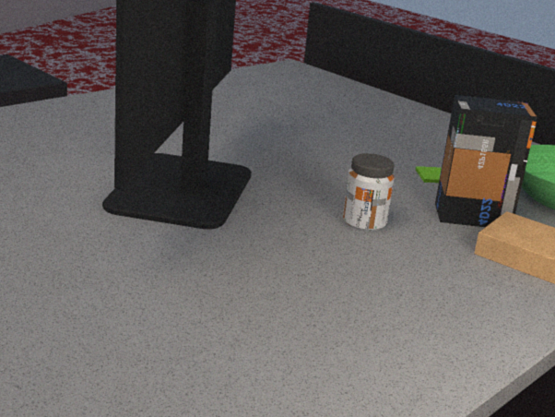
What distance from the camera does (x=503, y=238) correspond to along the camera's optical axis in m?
1.073

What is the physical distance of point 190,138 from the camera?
1.134m

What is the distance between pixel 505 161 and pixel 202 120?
423 millimetres

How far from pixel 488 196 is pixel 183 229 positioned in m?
0.428

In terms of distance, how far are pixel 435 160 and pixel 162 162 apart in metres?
0.469

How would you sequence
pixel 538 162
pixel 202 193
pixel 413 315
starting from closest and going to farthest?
pixel 413 315 < pixel 202 193 < pixel 538 162

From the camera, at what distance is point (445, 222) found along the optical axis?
117.9 cm

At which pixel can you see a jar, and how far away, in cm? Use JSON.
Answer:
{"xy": [369, 192], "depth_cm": 110.2}

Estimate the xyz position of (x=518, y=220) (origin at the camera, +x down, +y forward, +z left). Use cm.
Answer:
(1.6, 113.1, -33.3)

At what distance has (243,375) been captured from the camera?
81.5 cm

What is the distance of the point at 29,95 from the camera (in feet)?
9.191

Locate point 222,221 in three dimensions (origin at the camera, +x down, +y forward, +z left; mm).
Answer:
(18, 1102, 73)

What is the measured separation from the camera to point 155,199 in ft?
3.744

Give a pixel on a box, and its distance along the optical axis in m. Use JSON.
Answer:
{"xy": [534, 248], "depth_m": 1.053}

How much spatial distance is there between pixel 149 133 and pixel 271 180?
31.8cm

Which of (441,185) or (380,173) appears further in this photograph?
(441,185)

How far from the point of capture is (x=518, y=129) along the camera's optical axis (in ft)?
3.655

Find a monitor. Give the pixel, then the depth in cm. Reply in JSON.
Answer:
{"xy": [173, 65], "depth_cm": 104.1}

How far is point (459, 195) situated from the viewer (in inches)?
45.65
